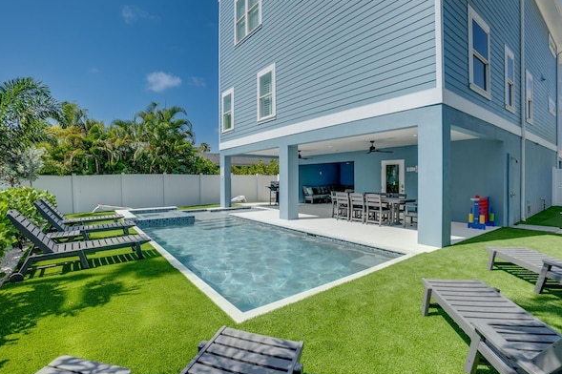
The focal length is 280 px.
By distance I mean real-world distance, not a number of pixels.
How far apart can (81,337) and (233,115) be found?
11791mm

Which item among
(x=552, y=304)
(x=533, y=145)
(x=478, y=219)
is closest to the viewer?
(x=552, y=304)

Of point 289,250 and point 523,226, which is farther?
point 523,226

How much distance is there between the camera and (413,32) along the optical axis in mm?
6421

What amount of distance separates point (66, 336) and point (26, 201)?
19.4 ft

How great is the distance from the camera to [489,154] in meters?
9.07

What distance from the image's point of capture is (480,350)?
2.21 metres

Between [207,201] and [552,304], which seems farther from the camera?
[207,201]

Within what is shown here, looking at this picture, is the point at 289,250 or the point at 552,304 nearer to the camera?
the point at 552,304

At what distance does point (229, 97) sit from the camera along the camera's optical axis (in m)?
14.2

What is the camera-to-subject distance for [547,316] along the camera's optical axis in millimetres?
3210

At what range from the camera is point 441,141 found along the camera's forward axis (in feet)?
19.7

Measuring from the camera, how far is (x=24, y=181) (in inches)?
521

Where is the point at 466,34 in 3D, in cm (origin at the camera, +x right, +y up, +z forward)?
(459, 377, 692)

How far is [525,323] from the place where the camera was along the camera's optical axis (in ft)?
7.78

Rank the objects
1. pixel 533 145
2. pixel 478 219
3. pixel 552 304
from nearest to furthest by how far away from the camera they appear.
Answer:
1. pixel 552 304
2. pixel 478 219
3. pixel 533 145

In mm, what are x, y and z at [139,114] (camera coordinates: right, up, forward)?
(-9183, 4756, 18695)

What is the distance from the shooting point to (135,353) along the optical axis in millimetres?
2670

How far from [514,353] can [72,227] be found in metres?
9.24

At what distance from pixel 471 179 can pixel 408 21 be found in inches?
231

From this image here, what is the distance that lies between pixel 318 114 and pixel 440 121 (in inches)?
154

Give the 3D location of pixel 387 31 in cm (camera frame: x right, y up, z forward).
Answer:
(264, 385, 693)

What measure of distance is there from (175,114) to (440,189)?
685 inches
